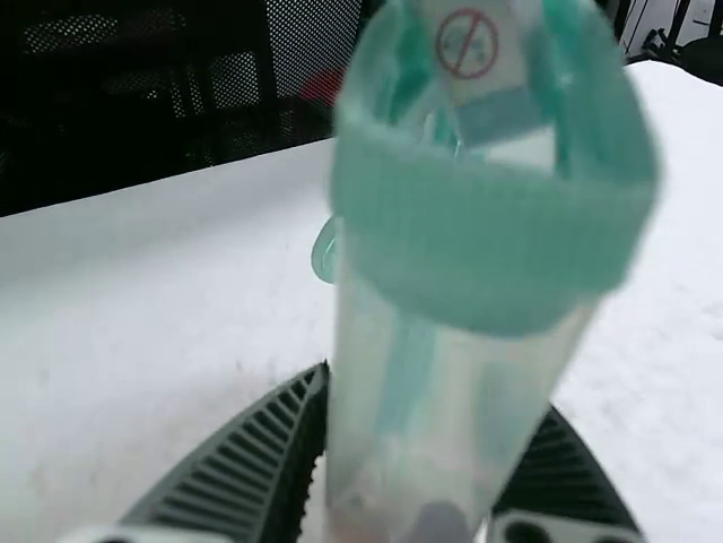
The distance from the camera to point <308, 158> minus the distance to point <286, 477> comes out to 374 millimeters.
Point <203, 75> and point <298, 42> sit about 103 millimeters from each other.
The camera's distance to point <693, 347> comes out to 295 millimeters.
The distance from the camera to point <203, 75> is 510 millimeters.
Relative to the camera, point <182, 384> sits at a depth of 285 millimeters.
The actual distance between point <182, 384> and point <308, 158> is close to 252 millimeters.
The camera's distance to point <298, 42> comes out to 530 millimeters.
From the lens, point <263, 123> is about 575 millimeters away.
